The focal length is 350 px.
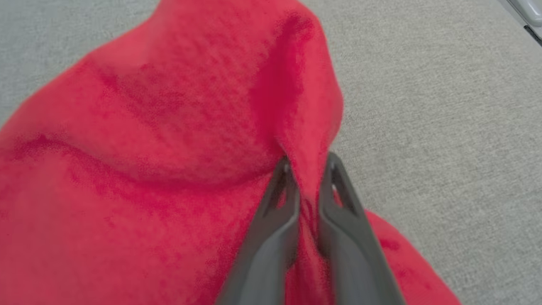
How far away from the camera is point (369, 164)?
0.20m

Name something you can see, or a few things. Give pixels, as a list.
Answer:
- red garment [161, 166]

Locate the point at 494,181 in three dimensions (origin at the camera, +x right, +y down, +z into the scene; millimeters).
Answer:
(127, 17, 192)

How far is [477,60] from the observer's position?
23.6 cm

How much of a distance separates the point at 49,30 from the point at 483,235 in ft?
0.99

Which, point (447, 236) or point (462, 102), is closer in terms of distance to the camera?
point (447, 236)

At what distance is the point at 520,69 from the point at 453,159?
0.10 meters

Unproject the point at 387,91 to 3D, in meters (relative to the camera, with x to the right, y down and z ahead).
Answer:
(0.076, -0.039, 0.221)

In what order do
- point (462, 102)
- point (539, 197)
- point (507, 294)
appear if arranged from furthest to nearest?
point (462, 102)
point (539, 197)
point (507, 294)

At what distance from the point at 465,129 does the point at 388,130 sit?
0.05m

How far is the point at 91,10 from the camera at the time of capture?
0.841 feet

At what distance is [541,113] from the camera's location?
0.21m

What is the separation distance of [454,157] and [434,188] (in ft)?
0.09

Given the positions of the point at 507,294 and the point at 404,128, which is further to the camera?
the point at 404,128

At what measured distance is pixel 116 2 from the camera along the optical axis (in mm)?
262

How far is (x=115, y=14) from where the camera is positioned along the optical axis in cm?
25.3

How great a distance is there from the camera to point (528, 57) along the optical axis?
0.786 ft

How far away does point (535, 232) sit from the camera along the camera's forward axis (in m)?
0.18
